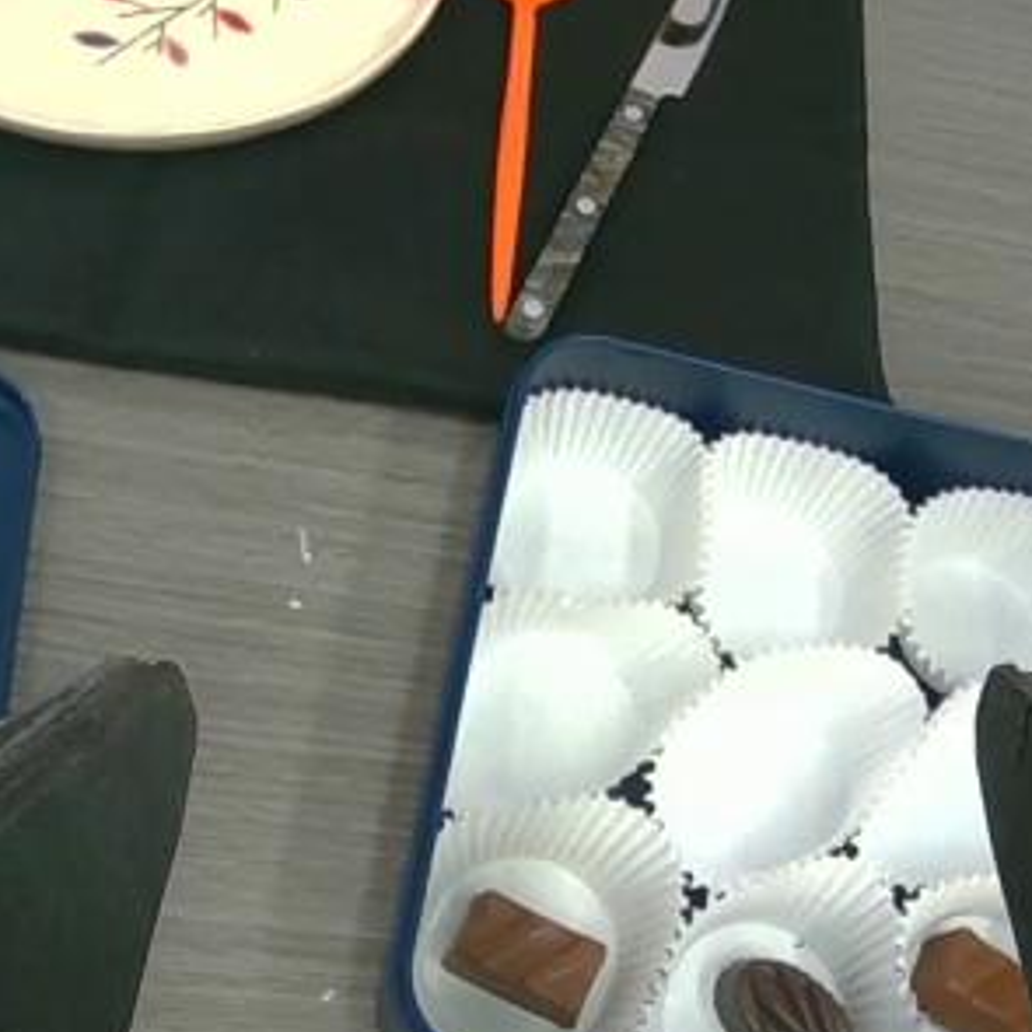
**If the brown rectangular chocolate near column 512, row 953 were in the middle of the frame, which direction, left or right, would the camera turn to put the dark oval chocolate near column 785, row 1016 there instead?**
right

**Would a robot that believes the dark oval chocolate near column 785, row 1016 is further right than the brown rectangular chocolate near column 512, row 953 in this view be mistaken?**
no

